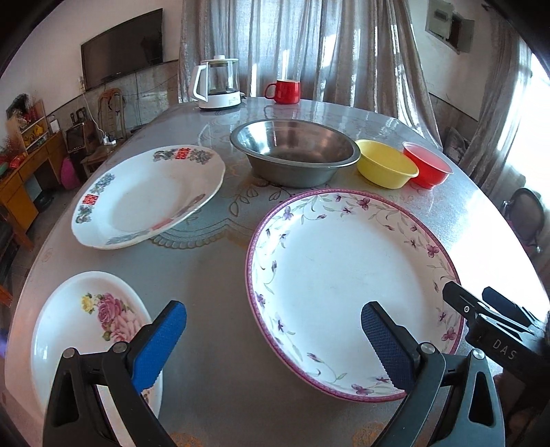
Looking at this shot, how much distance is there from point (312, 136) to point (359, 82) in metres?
1.646

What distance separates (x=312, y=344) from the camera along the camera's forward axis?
0.443 feet

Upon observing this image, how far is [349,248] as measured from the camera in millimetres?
196

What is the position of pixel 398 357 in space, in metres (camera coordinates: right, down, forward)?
(0.050, 0.047, 0.064)

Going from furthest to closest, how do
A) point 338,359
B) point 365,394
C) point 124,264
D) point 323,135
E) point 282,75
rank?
point 282,75 > point 323,135 > point 124,264 > point 338,359 > point 365,394

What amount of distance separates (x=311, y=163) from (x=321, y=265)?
0.106m

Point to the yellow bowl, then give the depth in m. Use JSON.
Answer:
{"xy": [387, 169], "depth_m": 0.250}

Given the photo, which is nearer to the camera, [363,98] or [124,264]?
[124,264]

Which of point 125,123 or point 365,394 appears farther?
point 125,123

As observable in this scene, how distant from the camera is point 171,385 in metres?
0.111

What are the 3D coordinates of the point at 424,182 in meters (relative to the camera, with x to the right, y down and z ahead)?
(0.272, -0.105, 0.300)

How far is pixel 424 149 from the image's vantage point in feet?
1.081

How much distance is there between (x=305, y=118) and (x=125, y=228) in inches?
19.72

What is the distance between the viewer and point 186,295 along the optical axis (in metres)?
0.160

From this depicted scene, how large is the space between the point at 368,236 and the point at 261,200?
5.00 inches

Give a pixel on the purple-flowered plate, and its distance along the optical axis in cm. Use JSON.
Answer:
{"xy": [351, 292], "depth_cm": 16.6}

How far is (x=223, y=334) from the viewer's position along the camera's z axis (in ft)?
0.467

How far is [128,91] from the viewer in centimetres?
127.9

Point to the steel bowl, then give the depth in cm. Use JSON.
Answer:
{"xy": [296, 155], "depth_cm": 30.7}

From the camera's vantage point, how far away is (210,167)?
23.5 centimetres

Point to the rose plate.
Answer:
[89,334]
